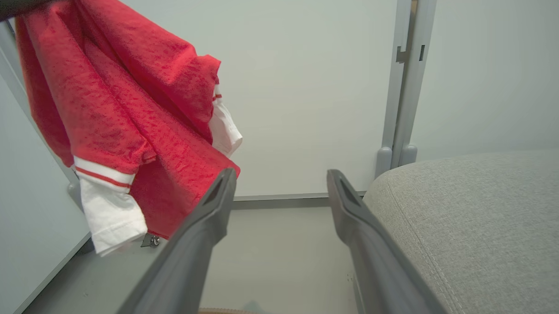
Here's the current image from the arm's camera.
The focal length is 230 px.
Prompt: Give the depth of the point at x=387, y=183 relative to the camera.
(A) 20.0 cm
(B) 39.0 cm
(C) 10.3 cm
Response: (B)

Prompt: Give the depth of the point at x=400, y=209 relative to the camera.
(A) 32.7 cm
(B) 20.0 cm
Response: (A)

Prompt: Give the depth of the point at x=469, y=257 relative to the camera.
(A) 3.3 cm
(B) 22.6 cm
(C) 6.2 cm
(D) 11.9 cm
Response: (B)

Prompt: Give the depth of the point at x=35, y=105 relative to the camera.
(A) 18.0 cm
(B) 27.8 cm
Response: (A)

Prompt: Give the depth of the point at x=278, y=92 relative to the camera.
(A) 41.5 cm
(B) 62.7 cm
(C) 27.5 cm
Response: (B)

